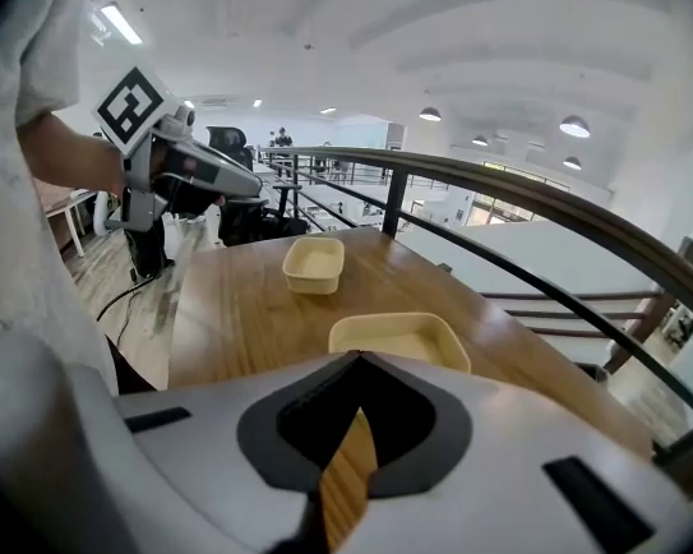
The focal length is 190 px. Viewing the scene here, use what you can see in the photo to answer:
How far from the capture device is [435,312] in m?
0.356

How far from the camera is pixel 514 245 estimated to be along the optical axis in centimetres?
149.2

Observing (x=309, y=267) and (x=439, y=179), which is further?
(x=439, y=179)

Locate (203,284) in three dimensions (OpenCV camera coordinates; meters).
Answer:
(-0.300, 0.020, 0.360)

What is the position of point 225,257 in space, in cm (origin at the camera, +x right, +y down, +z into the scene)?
(-30.9, -4.6, 45.0)

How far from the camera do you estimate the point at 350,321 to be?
0.901 feet

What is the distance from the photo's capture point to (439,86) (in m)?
3.267

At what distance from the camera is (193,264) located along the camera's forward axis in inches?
16.10

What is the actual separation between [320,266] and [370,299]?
0.151 metres

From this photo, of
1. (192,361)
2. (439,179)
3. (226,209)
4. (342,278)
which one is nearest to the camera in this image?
(192,361)

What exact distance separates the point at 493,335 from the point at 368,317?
0.841 feet

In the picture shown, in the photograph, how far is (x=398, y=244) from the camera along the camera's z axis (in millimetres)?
603

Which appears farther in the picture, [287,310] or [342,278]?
[342,278]

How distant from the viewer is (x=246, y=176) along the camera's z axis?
0.183 meters

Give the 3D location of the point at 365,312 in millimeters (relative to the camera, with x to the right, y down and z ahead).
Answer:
(34, 64, 345)

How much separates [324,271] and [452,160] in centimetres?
50.9

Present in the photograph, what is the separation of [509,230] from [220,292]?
89.30 inches

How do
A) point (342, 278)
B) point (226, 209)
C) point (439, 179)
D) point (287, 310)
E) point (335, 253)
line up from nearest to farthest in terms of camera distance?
point (287, 310)
point (342, 278)
point (335, 253)
point (439, 179)
point (226, 209)

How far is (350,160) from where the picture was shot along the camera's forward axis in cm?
91.2

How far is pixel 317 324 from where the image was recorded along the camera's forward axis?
312 mm

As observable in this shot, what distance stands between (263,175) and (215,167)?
7.000 ft

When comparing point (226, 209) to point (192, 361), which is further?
point (226, 209)

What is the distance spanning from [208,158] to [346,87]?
586.8 centimetres
